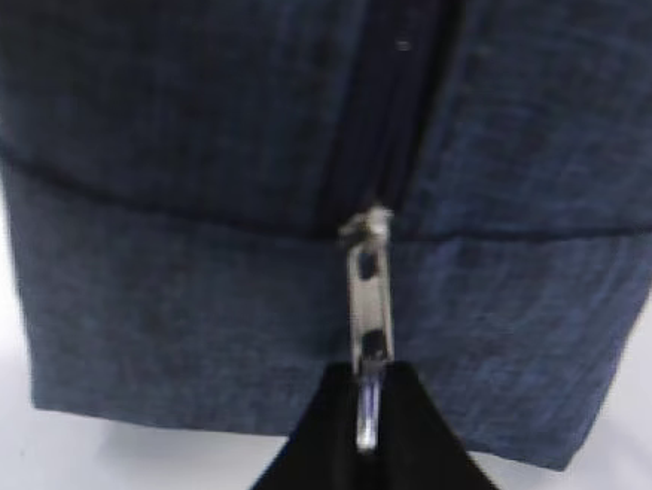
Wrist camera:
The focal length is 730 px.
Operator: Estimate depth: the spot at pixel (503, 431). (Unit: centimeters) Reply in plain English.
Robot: I'd estimate 15.5 centimeters.
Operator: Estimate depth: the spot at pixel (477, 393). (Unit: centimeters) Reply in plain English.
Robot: I'd estimate 14.2 centimeters.
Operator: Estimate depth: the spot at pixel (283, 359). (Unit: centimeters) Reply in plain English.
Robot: I'd estimate 12.8 centimeters.
